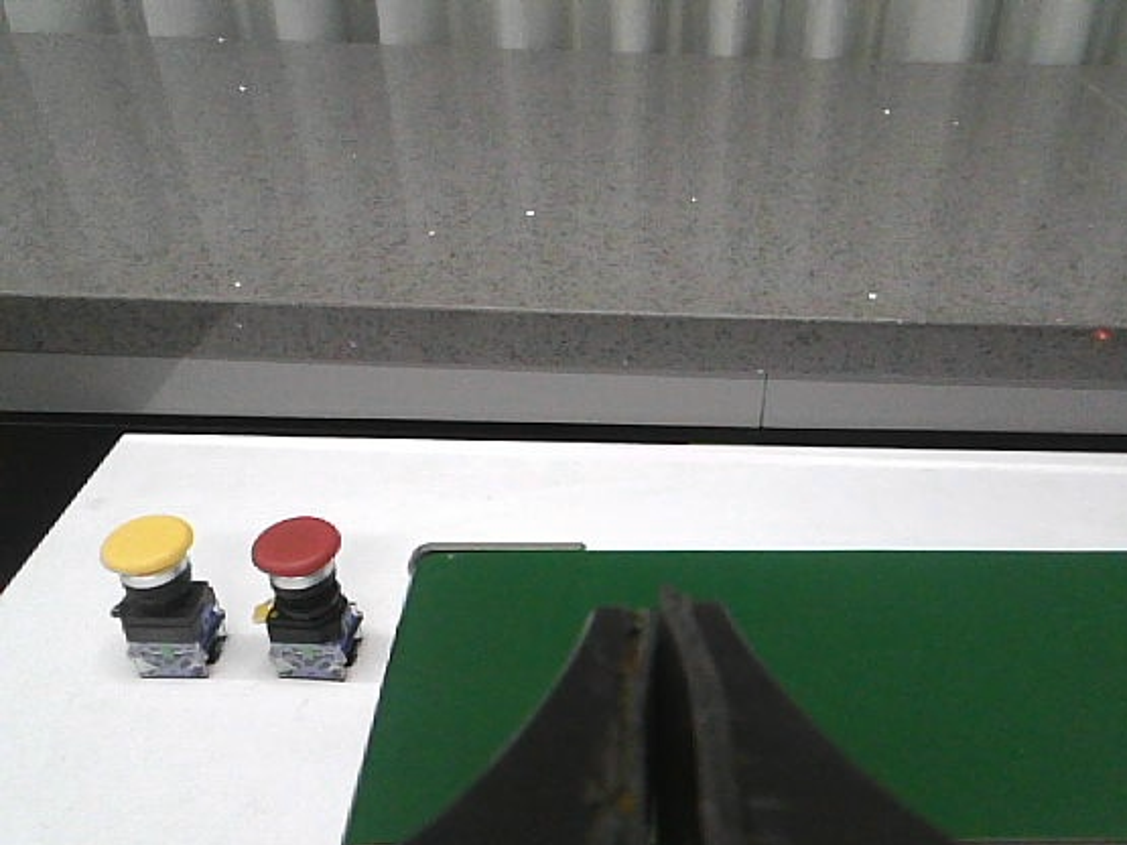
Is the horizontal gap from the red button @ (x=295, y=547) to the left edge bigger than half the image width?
No.
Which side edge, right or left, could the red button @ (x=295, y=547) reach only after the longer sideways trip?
Right.
